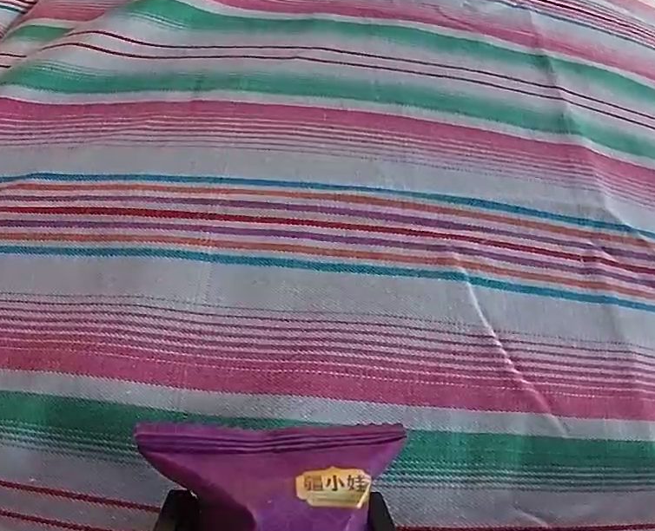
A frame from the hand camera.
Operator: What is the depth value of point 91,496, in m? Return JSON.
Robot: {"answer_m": 0.111}
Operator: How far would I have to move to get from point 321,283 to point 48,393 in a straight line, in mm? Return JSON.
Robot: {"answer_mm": 81}
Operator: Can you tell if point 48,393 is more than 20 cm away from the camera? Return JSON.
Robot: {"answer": false}
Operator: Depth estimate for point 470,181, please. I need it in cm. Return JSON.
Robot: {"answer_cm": 17.7}
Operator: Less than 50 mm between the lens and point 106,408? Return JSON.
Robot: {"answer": false}
